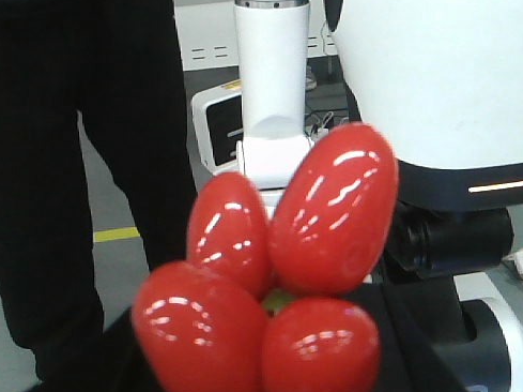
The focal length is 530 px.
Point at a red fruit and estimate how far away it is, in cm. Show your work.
Pixel: (198, 323)
Edge pixels: (158, 380), (267, 322)
Span in the image = sqrt((267 - 158)**2 + (380 - 322)**2) = 123 px
Real span ~ 1.8 cm
Distance = focal length * real span / span in the image = 530 * 1.8 / 123 = 7.8 cm
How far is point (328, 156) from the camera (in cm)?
8.9
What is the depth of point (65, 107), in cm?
77.6
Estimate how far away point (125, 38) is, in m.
0.79
